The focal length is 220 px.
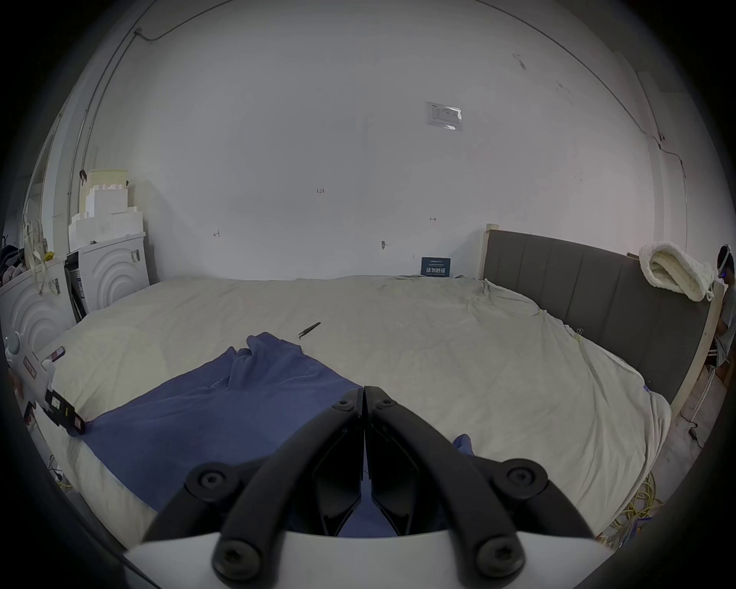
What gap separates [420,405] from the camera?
0.339 meters

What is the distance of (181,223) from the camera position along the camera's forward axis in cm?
100.6

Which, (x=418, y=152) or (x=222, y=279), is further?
(x=222, y=279)

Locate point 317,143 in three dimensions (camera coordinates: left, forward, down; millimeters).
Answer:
(266, 950, -797)

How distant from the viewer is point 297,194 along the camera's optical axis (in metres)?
1.034

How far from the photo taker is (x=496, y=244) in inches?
39.08

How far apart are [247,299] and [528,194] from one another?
66.47 inches

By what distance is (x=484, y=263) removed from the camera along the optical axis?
110.6 centimetres

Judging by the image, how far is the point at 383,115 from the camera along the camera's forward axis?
0.913m

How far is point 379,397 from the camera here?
0.093m

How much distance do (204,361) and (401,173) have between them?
1158 millimetres

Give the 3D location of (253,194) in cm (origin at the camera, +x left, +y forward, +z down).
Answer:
(63.2, 101.1, -55.0)

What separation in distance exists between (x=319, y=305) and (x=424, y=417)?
21.12 inches

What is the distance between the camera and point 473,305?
2.450 feet

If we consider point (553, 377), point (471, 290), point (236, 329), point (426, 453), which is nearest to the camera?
point (426, 453)

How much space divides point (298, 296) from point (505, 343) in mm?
737

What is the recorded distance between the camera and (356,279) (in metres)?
1.080

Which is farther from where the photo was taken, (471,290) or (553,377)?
(471,290)

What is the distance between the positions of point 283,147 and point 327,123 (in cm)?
26.9

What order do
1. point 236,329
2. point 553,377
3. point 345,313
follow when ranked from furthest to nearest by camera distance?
point 345,313 → point 236,329 → point 553,377

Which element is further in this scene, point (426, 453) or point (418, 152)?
point (418, 152)

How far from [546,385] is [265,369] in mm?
593

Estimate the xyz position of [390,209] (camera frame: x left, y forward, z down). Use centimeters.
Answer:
(-11.7, 109.3, -45.0)
